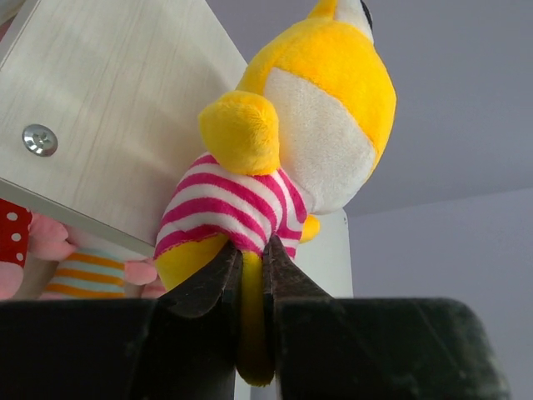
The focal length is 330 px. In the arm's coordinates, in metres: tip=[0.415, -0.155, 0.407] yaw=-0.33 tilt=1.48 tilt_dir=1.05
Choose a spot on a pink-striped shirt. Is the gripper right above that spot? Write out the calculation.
Pink-striped shirt: at (248, 208)
Going straight down, the gripper lands at: (256, 240)
Error right in the picture ≈ -0.026 m
Error up in the picture ≈ 0.003 m
Picture right, in the arm's axes = (cos(yaw), sin(yaw)) = (cos(-0.33), sin(-0.33)) = (0.946, -0.324)
Picture up, in the arm's axes = (-sin(yaw), cos(yaw)) = (0.324, 0.946)
Move = error right × picture right + error up × picture up = -0.026 × (0.946, -0.324) + 0.003 × (0.324, 0.946) = (-0.024, 0.011) m
New position = tip + move = (0.415, -0.155) + (-0.024, 0.011) = (0.391, -0.144) m
Distance to move = √((-0.024)² + 0.011²) = 0.026 m
Lined up (within 0.02 m)? 0.026 ≥ 0.02, so no
